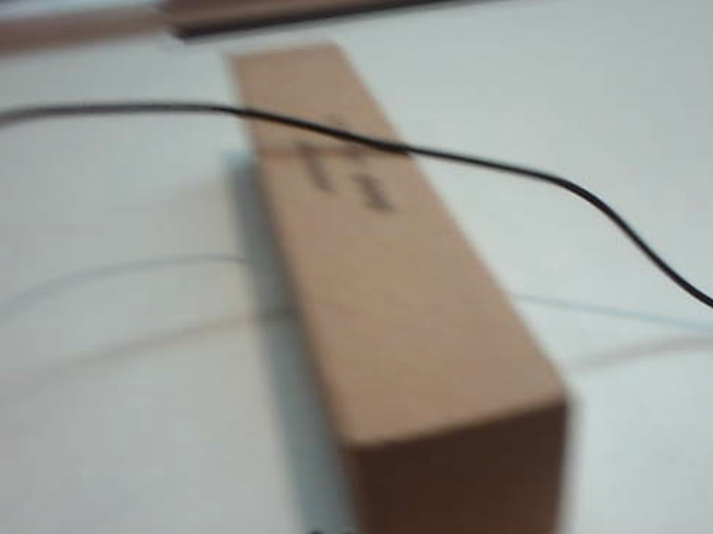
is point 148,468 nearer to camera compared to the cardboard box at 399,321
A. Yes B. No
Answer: B
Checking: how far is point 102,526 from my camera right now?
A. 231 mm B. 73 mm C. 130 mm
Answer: A
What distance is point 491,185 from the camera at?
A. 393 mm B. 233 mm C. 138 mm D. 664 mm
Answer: A
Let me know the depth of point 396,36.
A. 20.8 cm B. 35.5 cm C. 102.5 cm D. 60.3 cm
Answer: D
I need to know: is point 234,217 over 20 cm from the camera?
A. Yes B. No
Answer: A
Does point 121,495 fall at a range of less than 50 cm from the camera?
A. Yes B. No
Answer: A
